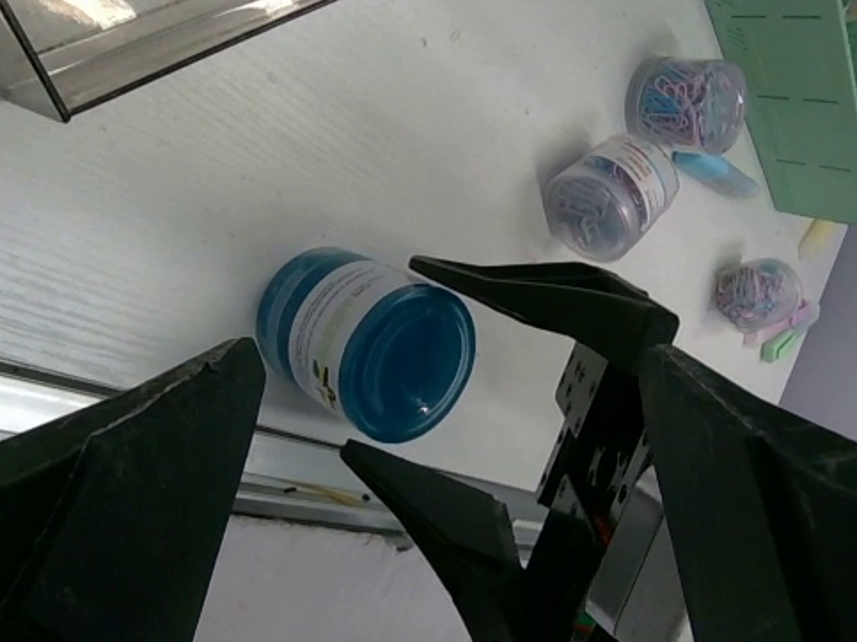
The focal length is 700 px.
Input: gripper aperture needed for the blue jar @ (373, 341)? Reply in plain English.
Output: 5.9 cm or so.
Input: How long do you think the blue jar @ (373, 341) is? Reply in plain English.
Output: I make the blue jar @ (373, 341) about 9.2 cm.
